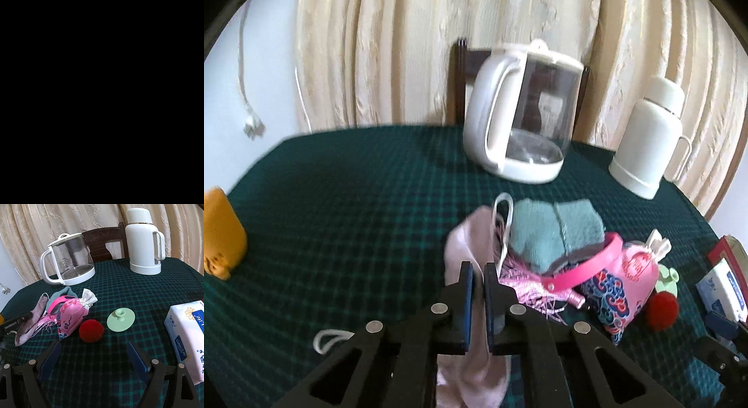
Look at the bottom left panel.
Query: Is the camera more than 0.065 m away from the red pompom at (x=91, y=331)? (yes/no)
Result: yes
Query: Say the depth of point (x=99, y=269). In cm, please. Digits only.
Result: 43.0
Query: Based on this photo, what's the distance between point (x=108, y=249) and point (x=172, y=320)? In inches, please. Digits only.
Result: 24.6
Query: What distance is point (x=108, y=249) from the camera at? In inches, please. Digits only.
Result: 23.8
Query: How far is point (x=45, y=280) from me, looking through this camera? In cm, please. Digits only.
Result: 30.6
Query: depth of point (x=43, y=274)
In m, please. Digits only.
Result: 0.289
